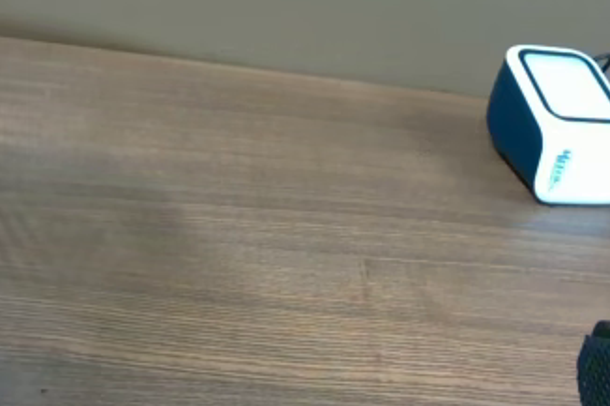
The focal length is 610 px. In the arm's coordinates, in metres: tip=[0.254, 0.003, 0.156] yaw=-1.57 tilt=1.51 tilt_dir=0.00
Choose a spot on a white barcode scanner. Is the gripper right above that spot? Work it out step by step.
White barcode scanner: pixel (566, 133)
Where the gripper would land: below the picture
Offset right in the picture ≈ 0.230 m
Offset up in the picture ≈ 0.335 m
Picture right, in the arm's axes = (cos(yaw), sin(yaw)) = (cos(-1.57), sin(-1.57)) = (0.001, -1.000)
Picture up, in the arm's axes = (-sin(yaw), cos(yaw)) = (1.000, 0.001)
Move = offset right × picture right + offset up × picture up = 0.230 × (0.001, -1.000) + 0.335 × (1.000, 0.001) = (0.335, -0.230) m
New position = tip + move = (0.254, 0.003) + (0.335, -0.230) = (0.589, -0.227) m
Distance to move = √(0.335² + (-0.230)²) = 0.406 m
Lined up (within 0.02 m)? 0.406 ≥ 0.02, so no
